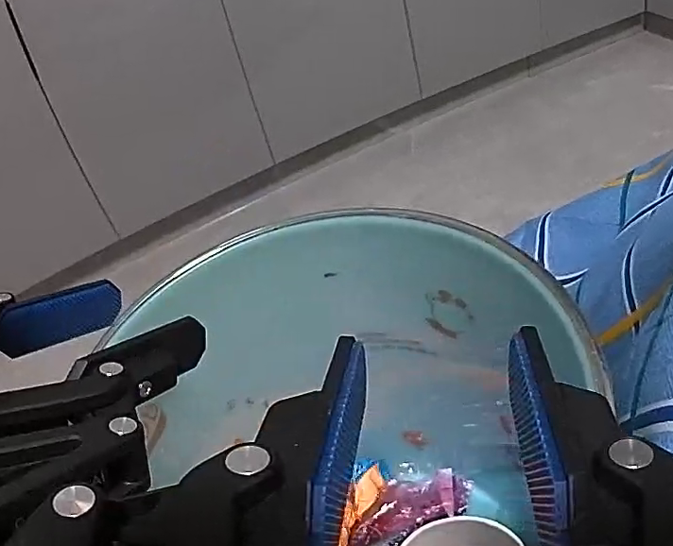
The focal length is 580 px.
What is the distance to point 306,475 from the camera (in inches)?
3.33

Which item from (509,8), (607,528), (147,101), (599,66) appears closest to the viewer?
(607,528)

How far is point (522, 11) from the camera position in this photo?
4.375 ft

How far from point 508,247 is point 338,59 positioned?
3.568ft

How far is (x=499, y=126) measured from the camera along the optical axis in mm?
1363

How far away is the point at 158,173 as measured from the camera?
1.20 m

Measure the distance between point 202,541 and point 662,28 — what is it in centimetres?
189.0

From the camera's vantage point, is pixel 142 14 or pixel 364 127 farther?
pixel 364 127

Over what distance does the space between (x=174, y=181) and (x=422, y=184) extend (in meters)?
0.55

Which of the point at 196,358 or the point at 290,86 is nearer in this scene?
the point at 196,358

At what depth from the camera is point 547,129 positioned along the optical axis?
1.30m

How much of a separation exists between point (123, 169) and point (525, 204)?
843 mm

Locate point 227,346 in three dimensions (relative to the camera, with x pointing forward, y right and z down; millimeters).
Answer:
(308, -59, 40)

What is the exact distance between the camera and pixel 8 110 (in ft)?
3.19

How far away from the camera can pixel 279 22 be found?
1110 millimetres

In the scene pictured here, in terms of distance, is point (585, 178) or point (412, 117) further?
point (412, 117)

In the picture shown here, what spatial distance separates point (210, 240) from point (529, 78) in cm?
95.6

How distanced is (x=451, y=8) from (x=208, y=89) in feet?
1.96

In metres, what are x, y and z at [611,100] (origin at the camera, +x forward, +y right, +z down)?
(1.333, 0.700, -0.437)

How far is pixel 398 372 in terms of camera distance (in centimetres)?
33.4

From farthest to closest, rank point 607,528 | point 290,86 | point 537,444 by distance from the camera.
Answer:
point 290,86 → point 537,444 → point 607,528

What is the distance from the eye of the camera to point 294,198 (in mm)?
1340

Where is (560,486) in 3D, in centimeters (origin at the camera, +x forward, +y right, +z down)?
(7.6, 3.1, 3.2)
